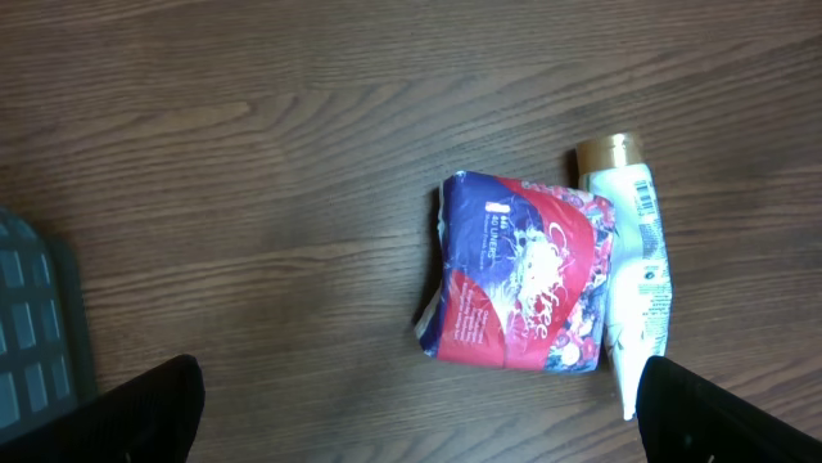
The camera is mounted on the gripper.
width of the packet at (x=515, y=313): 12 centimetres
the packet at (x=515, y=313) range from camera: 28 centimetres
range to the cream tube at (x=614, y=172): 31 centimetres
